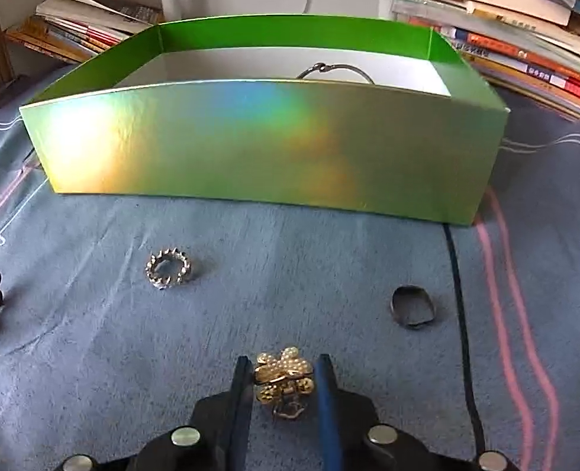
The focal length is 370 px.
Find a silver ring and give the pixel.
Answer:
(169,268)

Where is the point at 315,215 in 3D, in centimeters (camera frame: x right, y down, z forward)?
(1.4, -1.1, 19.7)

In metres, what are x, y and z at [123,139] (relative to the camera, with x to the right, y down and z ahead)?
(-0.092, -0.055, 0.184)

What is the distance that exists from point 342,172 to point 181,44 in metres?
0.264

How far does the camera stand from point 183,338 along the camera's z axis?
14.4cm

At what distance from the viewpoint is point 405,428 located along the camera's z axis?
0.113 m

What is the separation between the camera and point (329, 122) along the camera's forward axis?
0.161 metres

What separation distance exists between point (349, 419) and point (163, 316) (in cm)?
10.1

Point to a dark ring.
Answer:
[413,305]

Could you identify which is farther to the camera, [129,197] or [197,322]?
[129,197]

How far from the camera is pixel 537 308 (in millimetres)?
148

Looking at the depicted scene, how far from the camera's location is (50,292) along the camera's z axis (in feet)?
0.534

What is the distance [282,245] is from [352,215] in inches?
1.71

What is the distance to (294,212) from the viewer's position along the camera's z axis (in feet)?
0.654

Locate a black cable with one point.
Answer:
[461,316]

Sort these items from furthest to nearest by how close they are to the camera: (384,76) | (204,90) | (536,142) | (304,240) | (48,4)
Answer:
(48,4) → (384,76) → (536,142) → (304,240) → (204,90)

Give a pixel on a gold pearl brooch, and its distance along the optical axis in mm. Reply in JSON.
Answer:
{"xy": [284, 375], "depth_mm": 118}

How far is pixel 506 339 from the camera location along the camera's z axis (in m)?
0.137

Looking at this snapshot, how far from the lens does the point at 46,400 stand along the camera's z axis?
0.119m

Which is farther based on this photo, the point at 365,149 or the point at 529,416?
the point at 365,149

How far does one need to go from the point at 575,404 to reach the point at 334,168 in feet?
0.529
